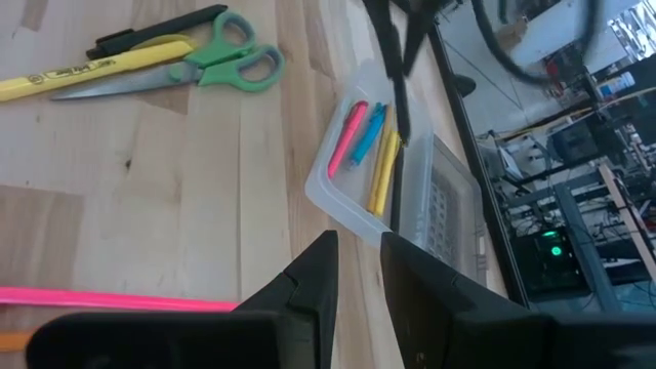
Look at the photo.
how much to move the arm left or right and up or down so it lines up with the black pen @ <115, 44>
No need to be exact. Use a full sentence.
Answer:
Aligning the claw with the black pen @ <115, 44> in the gripper's own frame takes 0.16 meters to the left and 0.07 meters up.
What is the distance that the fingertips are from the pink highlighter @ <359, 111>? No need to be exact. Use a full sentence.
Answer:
The Euclidean distance from the gripper fingertips to the pink highlighter @ <359, 111> is 0.30 meters.
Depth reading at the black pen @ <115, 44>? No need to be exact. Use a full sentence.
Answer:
From the viewpoint of this photo, the black pen @ <115, 44> is 0.22 meters away.
